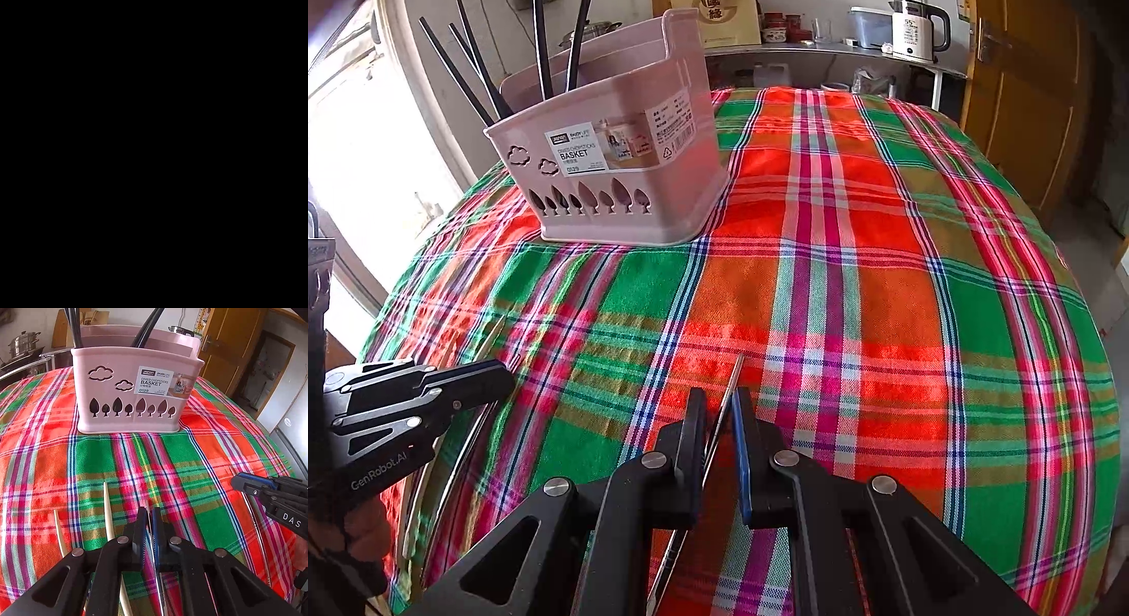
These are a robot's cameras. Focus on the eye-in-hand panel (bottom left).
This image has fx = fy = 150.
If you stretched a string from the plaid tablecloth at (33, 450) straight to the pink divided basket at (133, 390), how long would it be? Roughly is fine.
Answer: roughly 0.14 meters
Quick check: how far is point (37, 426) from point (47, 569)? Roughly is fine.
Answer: Somewhere around 0.19 meters.
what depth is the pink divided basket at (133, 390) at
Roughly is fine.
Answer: The pink divided basket at (133, 390) sits about 0.15 meters away.
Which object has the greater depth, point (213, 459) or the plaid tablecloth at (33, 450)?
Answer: It's point (213, 459).
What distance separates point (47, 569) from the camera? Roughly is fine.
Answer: 0.07 meters or so.
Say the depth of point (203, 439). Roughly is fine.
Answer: 0.21 meters from the camera.
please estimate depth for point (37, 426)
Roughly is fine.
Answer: Close to 0.16 meters.
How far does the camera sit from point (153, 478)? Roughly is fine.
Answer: Somewhere near 0.15 meters.
